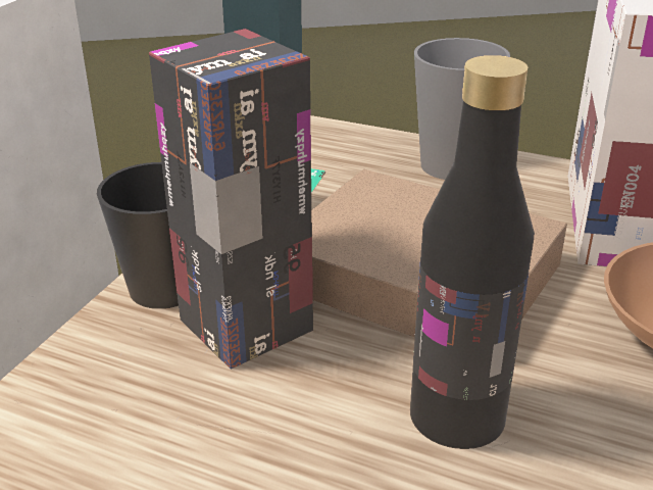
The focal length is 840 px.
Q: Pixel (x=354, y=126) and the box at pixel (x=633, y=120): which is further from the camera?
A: Looks like pixel (x=354, y=126).
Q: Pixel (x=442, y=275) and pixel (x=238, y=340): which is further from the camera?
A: Looks like pixel (x=238, y=340).
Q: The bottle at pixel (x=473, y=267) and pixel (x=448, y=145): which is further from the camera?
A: Looks like pixel (x=448, y=145).
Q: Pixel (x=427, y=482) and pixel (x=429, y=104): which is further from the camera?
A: Looks like pixel (x=429, y=104).
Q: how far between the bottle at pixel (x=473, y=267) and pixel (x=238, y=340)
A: It's about 19.1 centimeters.
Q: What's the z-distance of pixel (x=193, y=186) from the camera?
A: Looks like 52.1 centimeters.
